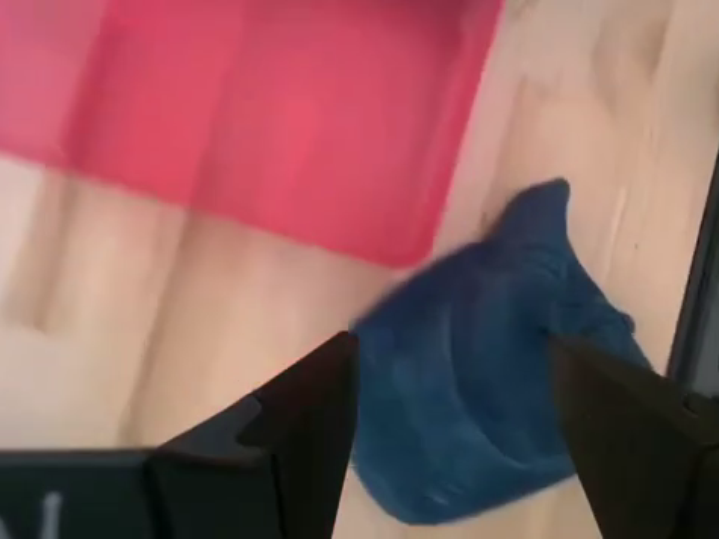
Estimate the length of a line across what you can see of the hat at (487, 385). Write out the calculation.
Physical size: about 15.6 cm
Edge pixels: (431, 265), (538, 491)
Size in pixels = sqrt((538 - 431)^2 + (491 - 265)^2) = 250 px
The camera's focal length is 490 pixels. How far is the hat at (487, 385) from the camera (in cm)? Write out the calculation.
Depth = focal length * physical size / size in pixels = 490 * 15.6 / 250 = 30.6 cm
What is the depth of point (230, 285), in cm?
32.3
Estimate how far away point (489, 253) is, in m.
0.305
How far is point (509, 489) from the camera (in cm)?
29.9
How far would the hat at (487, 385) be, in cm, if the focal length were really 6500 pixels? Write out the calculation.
Depth = focal length * physical size / size in pixels = 6500 * 15.6 / 250 = 405.6 cm
